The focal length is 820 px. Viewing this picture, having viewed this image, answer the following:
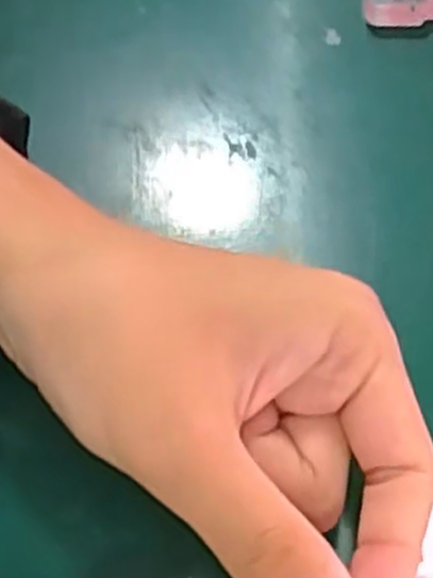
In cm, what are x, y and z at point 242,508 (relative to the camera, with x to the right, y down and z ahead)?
(0.6, 4.8, 18.0)

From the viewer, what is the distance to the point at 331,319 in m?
0.20

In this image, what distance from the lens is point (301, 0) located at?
0.34m

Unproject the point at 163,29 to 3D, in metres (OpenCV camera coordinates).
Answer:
(-0.021, -0.107, 0.347)

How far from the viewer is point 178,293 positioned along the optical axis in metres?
0.20

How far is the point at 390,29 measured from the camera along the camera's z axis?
329mm

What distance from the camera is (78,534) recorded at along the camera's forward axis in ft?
0.84

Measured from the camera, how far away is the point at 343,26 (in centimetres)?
33.2

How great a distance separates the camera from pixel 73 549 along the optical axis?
0.831 ft

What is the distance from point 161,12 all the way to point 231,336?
20.1 cm

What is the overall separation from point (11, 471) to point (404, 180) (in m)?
0.17

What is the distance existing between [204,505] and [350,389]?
46 millimetres

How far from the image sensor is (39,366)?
0.641ft

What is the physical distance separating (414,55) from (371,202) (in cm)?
6.7

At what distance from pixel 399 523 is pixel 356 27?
0.21 metres

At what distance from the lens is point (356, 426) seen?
0.20 metres

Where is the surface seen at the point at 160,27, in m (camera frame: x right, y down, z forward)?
(-0.022, -0.108, 0.347)
